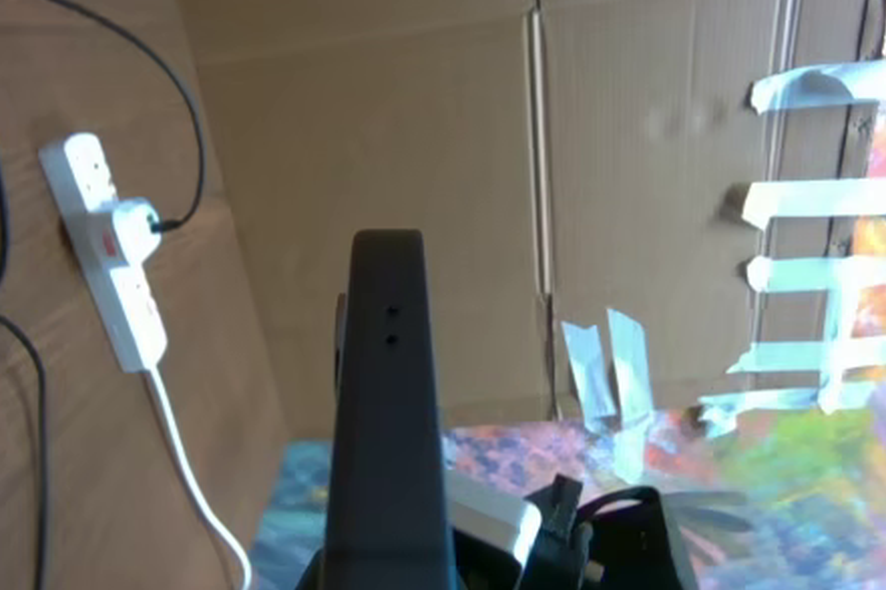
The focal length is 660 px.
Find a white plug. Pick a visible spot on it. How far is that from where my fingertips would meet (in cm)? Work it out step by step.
Where the fingertips would meet: pixel (387, 581), depth: about 9.5 cm
White plug: pixel (107, 221), depth: about 51.8 cm
Forward = object depth - fingertip depth = 51.8 - 9.5 = 42.3 cm
Right of the fingertips: about -22.7 cm
Down from the fingertips: about -13.6 cm
Distance = sqrt(forward^2 + right^2 + down^2) = sqrt(42.3^2 + (-22.7)^2 + (-13.6)^2) = 49.9 cm
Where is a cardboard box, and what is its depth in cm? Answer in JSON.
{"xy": [515, 119], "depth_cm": 87.8}
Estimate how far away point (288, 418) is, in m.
1.092
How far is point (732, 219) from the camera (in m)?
0.922
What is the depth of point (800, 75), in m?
0.832
